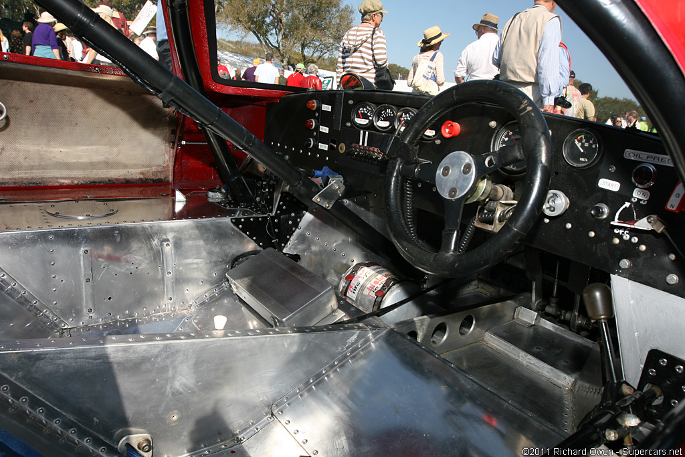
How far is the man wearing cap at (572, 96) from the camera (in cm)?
292.0
